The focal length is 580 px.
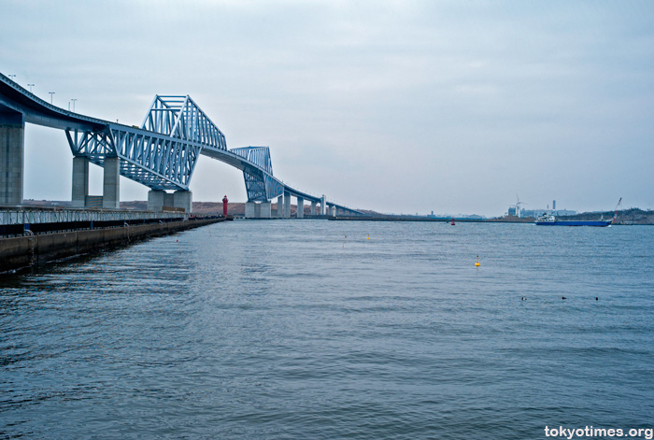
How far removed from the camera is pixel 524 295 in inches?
989

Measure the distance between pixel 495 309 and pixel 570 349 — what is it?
6.07 m

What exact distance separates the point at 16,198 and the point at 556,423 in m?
55.6

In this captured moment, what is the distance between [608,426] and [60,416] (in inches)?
356

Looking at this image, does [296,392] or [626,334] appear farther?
[626,334]

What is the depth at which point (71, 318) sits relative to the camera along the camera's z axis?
17484 millimetres

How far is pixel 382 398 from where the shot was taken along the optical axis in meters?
10.6

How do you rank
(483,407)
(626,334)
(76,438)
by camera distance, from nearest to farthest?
(76,438) → (483,407) → (626,334)

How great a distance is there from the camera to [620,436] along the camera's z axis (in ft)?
30.7

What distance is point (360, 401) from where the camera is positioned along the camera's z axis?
34.3 feet

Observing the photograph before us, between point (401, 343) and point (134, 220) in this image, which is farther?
point (134, 220)

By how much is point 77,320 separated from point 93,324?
2.81ft

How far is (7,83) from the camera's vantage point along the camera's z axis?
5016 centimetres

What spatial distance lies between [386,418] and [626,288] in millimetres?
23886

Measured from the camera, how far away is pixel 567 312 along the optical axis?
2077 centimetres

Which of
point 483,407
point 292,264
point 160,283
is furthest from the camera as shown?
point 292,264

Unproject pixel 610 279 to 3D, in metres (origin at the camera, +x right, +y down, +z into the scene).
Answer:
(16.15, 3.40, 33.03)

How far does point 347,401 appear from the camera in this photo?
10453 mm

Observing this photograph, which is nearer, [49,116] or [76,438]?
[76,438]

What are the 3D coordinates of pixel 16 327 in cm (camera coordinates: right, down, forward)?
(-851, 294, 1589)

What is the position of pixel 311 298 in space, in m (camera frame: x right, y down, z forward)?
(-0.60, 3.07, 22.67)

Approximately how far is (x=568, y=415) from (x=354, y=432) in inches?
153

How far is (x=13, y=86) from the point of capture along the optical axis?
170 ft
